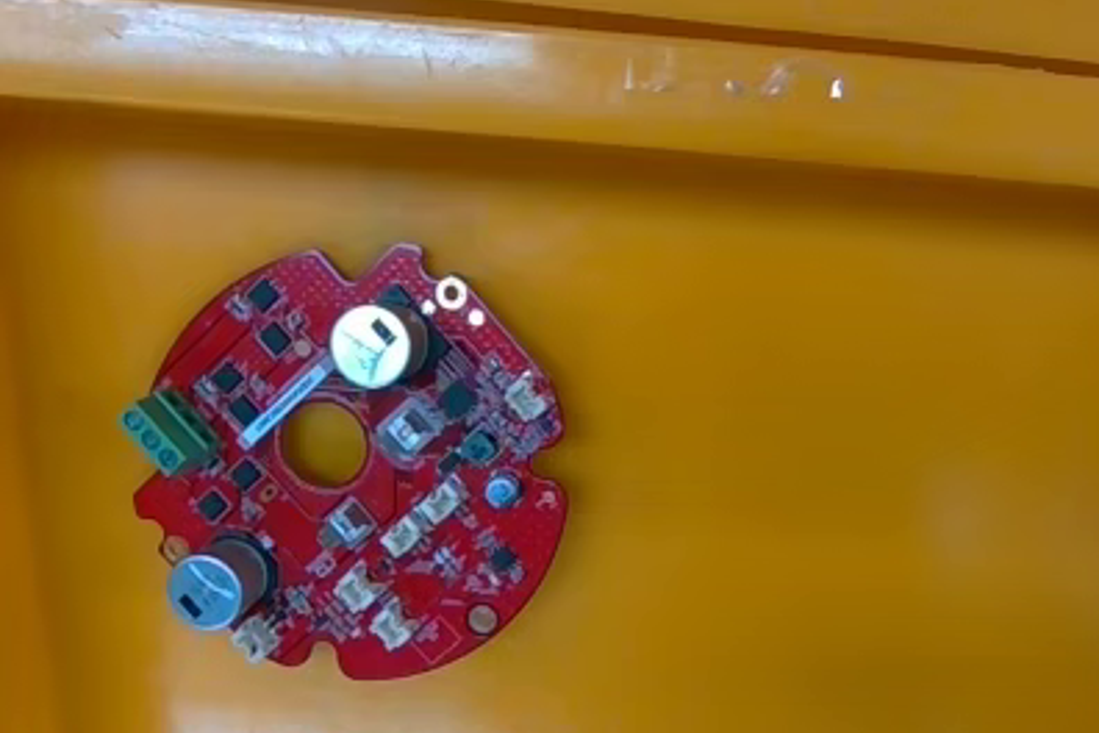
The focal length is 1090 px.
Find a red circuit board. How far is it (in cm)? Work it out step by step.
Location: (470, 576)
Endpoints: (214, 301), (496, 630)
Apparent size = √((496 − 214)² + (630 − 301)²) = 433 px
Actual size ≈ 9.0 cm
Distance from the camera = focal length × actual size / apparent size = 1090 × 9.0 / 433 = 22.7 cm
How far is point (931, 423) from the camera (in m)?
0.240
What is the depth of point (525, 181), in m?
0.219
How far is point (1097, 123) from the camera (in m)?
0.157
